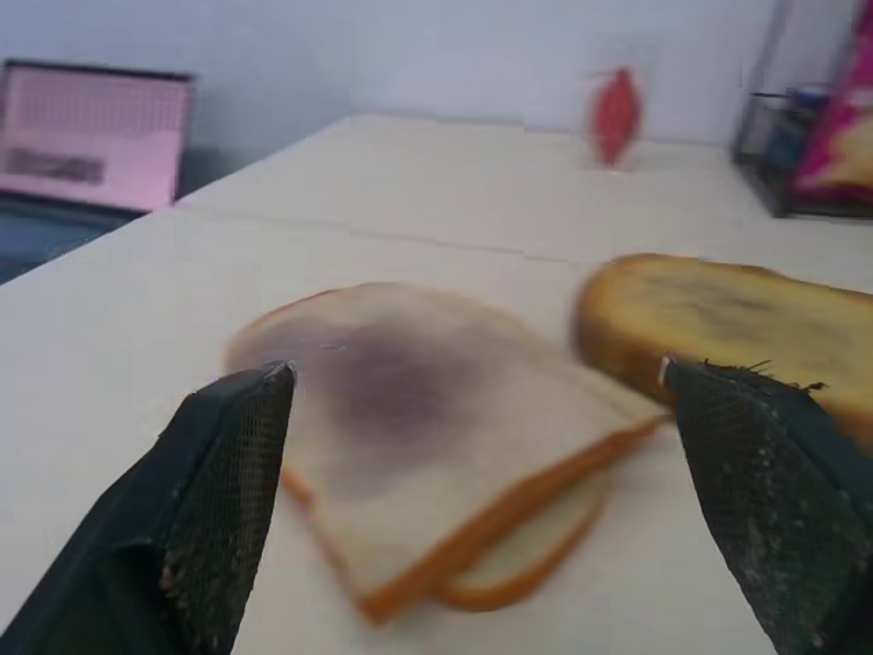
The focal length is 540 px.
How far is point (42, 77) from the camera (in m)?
0.796
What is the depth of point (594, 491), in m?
0.179
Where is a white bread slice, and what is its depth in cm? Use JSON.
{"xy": [523, 560], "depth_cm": 15.6}
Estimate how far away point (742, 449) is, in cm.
7.7
